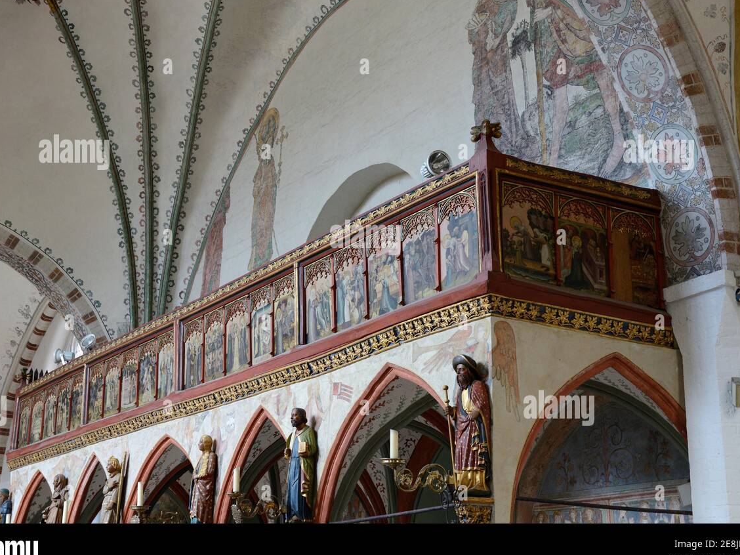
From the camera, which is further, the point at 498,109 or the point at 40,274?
the point at 40,274

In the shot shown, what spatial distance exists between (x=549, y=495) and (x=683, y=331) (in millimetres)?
3291

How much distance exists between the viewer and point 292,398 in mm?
11282

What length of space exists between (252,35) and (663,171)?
363 inches

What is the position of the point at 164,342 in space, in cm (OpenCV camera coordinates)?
(-288, 92, 1439)

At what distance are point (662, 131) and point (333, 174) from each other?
20.3 feet

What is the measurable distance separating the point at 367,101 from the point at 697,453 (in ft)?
25.1

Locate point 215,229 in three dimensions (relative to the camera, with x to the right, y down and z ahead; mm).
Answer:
(-2761, -862, 18293)

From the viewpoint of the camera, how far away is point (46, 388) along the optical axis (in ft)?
59.9

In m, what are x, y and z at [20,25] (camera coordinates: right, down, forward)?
(-5.95, -4.29, 17.37)

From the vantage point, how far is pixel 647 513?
10.8 m

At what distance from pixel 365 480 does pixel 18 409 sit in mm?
7862

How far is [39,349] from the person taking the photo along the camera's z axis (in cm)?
2642

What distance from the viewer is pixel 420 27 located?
46.0 ft

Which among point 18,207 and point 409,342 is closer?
point 409,342

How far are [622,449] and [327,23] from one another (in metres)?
8.40

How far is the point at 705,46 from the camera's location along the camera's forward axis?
9.96m

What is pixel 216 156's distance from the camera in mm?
18375

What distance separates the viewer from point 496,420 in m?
8.37

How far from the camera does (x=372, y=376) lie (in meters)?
9.96
